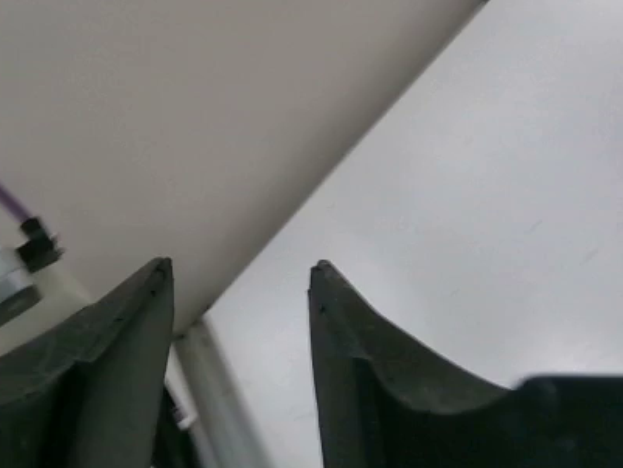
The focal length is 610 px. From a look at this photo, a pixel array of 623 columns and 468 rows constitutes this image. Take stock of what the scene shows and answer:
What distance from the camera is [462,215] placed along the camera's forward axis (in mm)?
682

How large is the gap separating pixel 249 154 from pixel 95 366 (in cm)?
78.2

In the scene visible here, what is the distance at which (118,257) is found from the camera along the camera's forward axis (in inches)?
33.16

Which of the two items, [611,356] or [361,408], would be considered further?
[611,356]

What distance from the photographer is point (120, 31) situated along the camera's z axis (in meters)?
0.70

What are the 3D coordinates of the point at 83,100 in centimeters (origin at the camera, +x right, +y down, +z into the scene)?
(-28.0, -16.3, 71.8)

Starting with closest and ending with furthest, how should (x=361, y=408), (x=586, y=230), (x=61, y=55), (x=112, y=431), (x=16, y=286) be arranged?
(x=361, y=408) < (x=112, y=431) < (x=16, y=286) < (x=586, y=230) < (x=61, y=55)

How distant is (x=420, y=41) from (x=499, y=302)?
438mm

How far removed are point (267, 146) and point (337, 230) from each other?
0.16 meters

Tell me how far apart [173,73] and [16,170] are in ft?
0.75

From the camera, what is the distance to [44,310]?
285mm

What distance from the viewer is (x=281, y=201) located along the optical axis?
2.979 feet

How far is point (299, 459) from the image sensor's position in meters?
0.66

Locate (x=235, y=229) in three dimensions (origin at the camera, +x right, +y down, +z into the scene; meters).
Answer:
(-0.113, -0.008, 0.898)

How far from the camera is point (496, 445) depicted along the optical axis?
0.04 metres

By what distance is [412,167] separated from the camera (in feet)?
2.52

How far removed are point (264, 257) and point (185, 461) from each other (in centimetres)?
57.0

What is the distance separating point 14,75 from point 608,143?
2.109 ft

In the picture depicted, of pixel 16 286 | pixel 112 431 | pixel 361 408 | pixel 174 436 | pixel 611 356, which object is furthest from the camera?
pixel 611 356

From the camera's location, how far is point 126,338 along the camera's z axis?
0.10 metres

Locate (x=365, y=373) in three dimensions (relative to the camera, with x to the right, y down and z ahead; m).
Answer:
(0.007, 0.018, 0.080)

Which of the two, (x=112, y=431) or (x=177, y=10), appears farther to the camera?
(x=177, y=10)

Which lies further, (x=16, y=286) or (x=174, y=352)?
(x=174, y=352)
